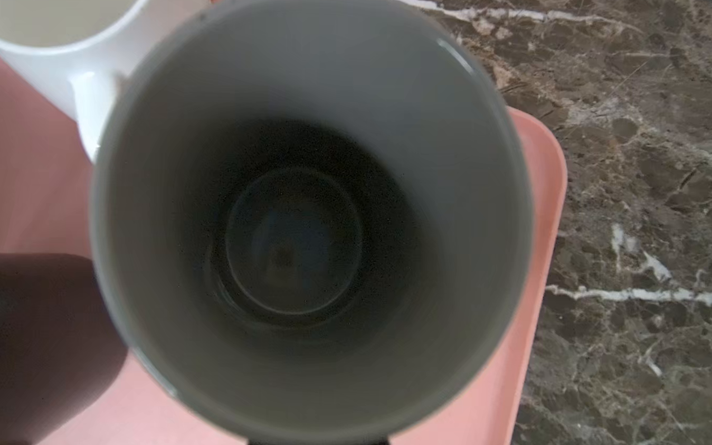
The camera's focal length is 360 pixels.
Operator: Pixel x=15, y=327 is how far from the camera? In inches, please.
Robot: 4.3
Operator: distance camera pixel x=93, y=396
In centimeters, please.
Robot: 16.5
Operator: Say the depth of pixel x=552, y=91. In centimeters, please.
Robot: 23.9
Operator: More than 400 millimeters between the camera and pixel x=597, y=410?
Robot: No.
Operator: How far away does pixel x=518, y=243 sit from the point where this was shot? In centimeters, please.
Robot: 7.1
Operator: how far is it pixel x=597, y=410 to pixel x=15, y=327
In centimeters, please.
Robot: 28.4
